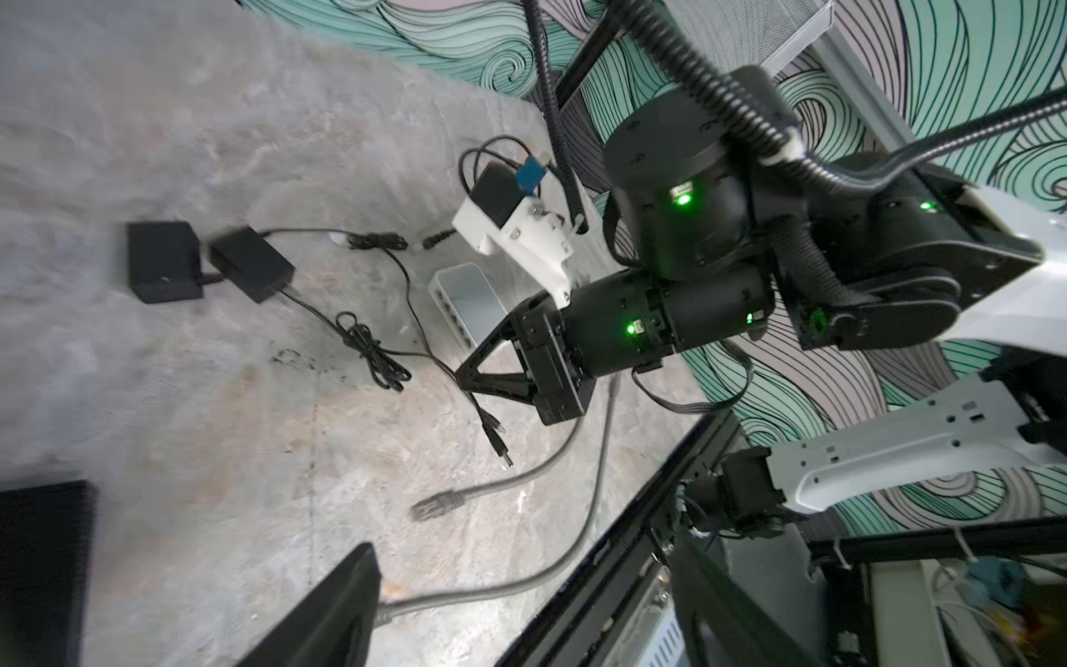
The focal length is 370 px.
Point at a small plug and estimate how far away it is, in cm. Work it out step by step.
Location: (431, 508)
Edge pixels: (411, 516), (462, 495)
Apparent size = √((462 − 411)² + (516 − 495)²) = 55 px
Physical size ≈ 4.5 cm
Distance = focal length × physical size / apparent size = 370 × 4.5 / 55 = 30.3 cm
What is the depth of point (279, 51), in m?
0.445
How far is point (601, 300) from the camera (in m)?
0.217
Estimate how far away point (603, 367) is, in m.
0.222
